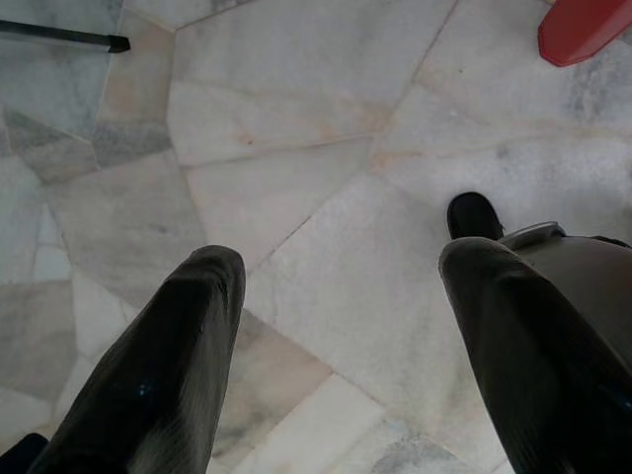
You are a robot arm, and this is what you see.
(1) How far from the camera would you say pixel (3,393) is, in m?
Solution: approximately 0.934 meters
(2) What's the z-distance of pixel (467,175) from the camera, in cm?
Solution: approximately 61.9 centimeters
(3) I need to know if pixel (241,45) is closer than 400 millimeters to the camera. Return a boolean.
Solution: false
